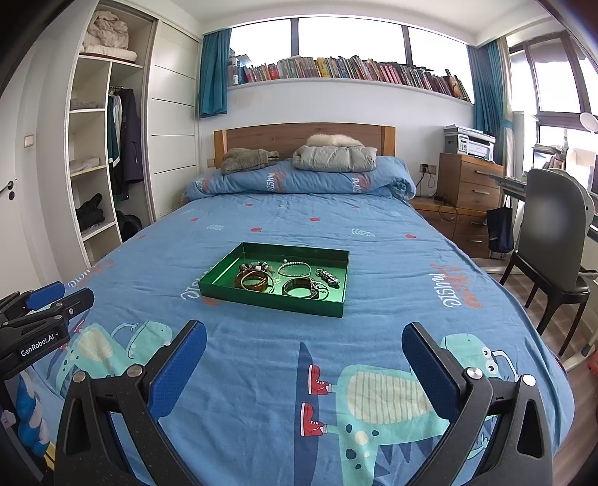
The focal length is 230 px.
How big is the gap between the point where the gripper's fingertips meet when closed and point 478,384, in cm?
9.8

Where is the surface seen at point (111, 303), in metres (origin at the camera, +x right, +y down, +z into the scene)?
(-0.484, 0.120, 0.418)

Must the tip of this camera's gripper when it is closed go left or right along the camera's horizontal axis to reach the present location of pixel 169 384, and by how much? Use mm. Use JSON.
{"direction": "left", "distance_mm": 47}

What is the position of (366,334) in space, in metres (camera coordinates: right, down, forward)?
(0.103, 0.134, 0.362)

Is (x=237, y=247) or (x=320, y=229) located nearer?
(x=237, y=247)

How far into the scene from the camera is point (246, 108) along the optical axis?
5.602ft

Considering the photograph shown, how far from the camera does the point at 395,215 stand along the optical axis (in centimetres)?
106.5

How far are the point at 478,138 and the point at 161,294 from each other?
2.24 meters

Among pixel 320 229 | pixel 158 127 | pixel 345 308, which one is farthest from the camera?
pixel 158 127

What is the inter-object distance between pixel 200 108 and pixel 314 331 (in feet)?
7.11

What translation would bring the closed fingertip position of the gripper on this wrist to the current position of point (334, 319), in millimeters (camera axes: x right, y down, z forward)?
(52, 78, 266)

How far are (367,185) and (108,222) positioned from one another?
1.72 metres

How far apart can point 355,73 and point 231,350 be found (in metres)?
2.14

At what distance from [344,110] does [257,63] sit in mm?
964

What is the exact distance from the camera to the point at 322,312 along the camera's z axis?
404mm

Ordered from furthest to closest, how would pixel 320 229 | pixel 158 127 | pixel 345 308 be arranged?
pixel 158 127 > pixel 320 229 > pixel 345 308

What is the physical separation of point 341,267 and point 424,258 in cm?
26.6

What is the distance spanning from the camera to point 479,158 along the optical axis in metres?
1.33

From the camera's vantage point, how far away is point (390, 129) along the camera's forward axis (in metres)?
1.61

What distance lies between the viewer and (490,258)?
1.61m

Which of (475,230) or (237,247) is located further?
(475,230)

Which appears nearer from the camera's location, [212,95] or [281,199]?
[281,199]

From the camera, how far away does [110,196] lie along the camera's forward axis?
3.398 ft

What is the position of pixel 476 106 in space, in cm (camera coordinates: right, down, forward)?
(161.8, -139.7, 136.4)

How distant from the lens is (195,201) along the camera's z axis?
1.42 meters

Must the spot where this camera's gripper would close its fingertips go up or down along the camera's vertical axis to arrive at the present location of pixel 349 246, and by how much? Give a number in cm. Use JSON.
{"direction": "up", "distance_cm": 6.4}

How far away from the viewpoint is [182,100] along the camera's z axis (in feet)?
4.86
